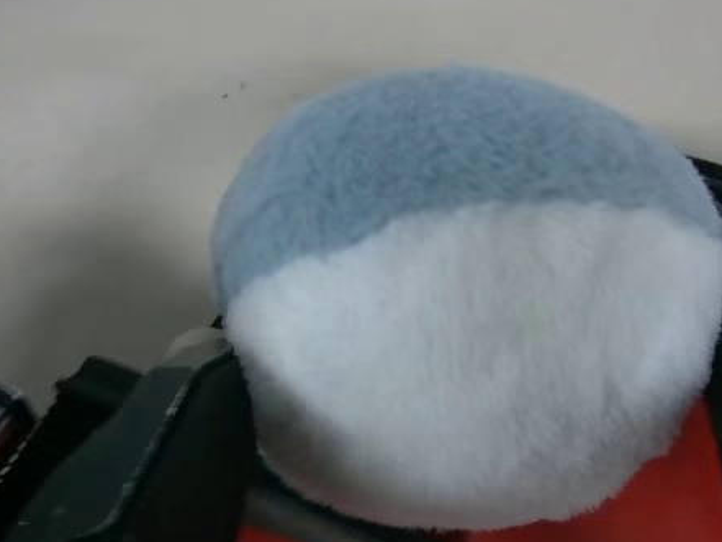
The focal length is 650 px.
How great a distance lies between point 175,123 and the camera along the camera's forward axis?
0.24m

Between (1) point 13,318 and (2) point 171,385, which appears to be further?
(1) point 13,318

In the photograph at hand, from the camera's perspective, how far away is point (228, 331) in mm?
87

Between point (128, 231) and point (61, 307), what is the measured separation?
0.03 m

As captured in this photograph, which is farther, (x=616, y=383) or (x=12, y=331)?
(x=12, y=331)

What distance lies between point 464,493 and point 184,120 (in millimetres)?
190

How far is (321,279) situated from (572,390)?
34 mm

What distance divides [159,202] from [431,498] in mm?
166

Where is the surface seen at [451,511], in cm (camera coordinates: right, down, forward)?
(1.2, 3.2, 8.4)

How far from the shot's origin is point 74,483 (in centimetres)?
6.4

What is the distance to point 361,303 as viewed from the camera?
7.8cm

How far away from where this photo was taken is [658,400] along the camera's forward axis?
81 mm

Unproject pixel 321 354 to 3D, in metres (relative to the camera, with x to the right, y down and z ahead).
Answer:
(-0.005, 0.010, 0.080)

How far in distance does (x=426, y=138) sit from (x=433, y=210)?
0.01 metres

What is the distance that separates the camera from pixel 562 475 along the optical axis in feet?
0.27

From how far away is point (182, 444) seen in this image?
70 mm

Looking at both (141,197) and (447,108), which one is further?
(141,197)

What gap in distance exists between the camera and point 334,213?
80 mm

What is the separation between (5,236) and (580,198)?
225mm

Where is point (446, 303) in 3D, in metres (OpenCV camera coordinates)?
(0.010, 0.004, 0.077)

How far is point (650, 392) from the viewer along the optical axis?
0.266ft
